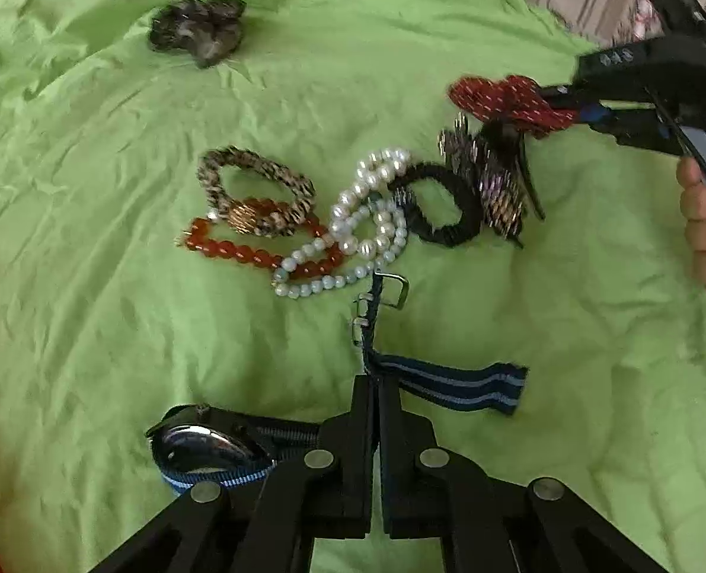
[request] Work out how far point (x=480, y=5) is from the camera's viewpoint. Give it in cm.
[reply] 33.9 cm from the camera.
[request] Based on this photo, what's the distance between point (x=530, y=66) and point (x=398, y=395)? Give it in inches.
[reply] 15.8 in or so.
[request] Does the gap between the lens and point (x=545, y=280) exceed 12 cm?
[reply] yes
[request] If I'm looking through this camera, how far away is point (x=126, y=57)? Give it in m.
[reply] The camera is 0.255 m from point (x=126, y=57).
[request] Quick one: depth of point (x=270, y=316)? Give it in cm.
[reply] 14.7 cm.
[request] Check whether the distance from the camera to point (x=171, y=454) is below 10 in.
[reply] yes
